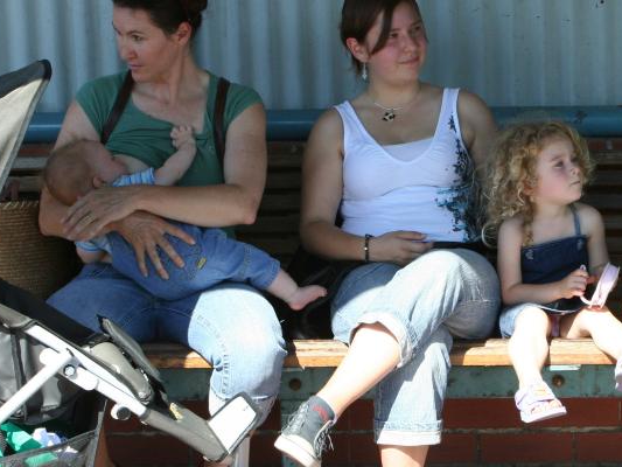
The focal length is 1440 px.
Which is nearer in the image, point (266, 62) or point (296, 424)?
point (296, 424)

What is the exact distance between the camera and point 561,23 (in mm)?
4471

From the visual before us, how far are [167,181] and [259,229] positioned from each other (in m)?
0.57

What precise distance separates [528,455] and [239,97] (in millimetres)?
1471

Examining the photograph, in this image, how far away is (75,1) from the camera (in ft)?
15.0

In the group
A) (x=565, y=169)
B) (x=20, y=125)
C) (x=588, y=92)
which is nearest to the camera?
(x=20, y=125)

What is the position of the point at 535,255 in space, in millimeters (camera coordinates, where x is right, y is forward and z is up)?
(586, 3760, -57)

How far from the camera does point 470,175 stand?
13.0 feet

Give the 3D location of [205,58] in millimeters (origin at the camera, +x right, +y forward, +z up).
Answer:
(-330, 4565, 549)

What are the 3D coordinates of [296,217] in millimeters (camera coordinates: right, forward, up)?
(-42, 4373, 48)

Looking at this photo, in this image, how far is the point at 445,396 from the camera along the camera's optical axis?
3612 mm

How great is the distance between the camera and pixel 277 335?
353 cm

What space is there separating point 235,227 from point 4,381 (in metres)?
1.17

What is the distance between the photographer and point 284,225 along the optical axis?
14.3 feet

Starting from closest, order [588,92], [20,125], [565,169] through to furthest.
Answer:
[20,125] → [565,169] → [588,92]

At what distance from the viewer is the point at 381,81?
4038 millimetres

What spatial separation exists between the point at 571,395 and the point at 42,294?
146 centimetres

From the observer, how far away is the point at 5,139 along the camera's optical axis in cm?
312

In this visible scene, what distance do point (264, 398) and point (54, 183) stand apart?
80cm

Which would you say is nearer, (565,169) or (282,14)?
(565,169)

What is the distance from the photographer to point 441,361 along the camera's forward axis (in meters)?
3.51

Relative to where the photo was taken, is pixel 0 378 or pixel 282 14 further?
pixel 282 14

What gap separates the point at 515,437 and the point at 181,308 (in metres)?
1.30
